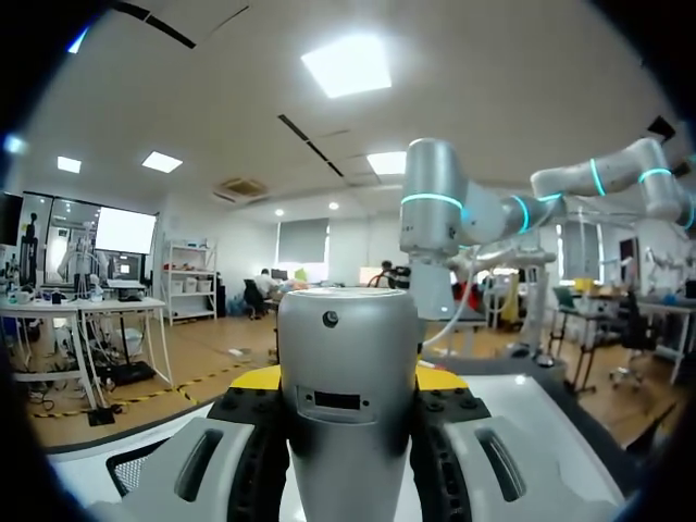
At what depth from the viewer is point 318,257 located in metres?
5.123

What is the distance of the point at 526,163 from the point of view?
2.346 metres

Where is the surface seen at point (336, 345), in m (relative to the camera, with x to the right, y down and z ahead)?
(-0.005, 0.023, 0.067)

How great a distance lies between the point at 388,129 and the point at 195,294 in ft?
13.912

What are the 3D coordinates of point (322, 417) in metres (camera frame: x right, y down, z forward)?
(-0.011, 0.051, 0.067)

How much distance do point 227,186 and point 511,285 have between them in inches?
212.15

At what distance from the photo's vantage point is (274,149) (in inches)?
103.29

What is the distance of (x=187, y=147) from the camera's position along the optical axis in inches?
85.38

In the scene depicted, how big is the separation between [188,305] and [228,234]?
1885mm

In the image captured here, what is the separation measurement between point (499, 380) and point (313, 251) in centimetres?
494.7

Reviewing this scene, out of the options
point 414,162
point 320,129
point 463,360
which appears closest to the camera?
point 414,162

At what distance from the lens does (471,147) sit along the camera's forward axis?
7.742ft

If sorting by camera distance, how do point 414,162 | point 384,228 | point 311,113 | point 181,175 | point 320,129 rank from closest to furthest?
point 414,162 → point 311,113 → point 320,129 → point 181,175 → point 384,228

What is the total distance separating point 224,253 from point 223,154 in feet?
8.842

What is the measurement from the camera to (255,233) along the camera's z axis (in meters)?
5.369

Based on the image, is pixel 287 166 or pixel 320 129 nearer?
pixel 320 129

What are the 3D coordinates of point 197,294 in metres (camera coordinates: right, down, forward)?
(-3.013, 0.489, 3.697)

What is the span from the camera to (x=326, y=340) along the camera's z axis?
6.8 cm

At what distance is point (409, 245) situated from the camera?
325mm

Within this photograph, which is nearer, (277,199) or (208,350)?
(208,350)

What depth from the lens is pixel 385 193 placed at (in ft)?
13.078

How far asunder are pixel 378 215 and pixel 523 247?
3.663m

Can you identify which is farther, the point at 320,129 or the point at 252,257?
the point at 252,257
